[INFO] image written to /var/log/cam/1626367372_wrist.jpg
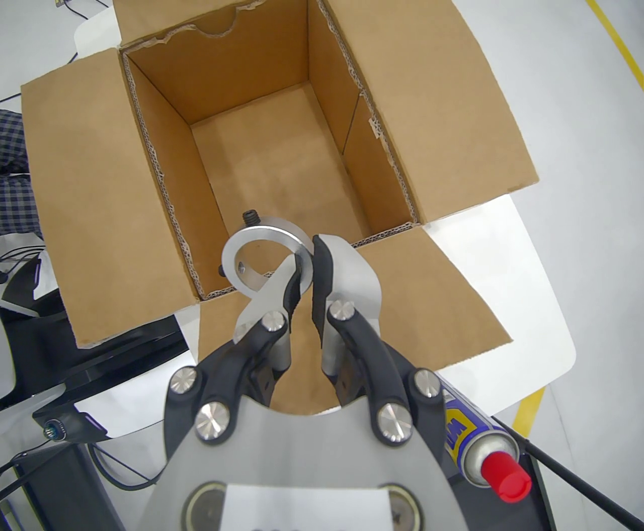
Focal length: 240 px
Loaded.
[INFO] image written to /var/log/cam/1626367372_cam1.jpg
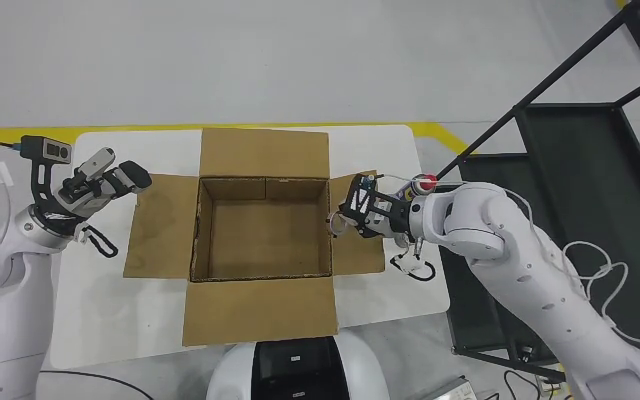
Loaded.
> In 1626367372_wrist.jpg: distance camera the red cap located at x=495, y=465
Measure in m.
Around 0.208 m
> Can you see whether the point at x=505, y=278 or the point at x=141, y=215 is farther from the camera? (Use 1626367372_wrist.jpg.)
The point at x=505, y=278
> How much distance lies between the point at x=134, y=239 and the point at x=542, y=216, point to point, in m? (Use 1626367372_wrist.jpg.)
Around 1.534 m
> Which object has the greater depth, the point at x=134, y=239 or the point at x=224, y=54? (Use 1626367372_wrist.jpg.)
The point at x=224, y=54
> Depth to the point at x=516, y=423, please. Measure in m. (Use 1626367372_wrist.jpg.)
Around 0.959 m
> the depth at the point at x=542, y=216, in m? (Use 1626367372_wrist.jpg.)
Around 1.063 m
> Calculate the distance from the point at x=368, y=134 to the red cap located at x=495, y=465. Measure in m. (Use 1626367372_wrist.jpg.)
Around 0.361 m
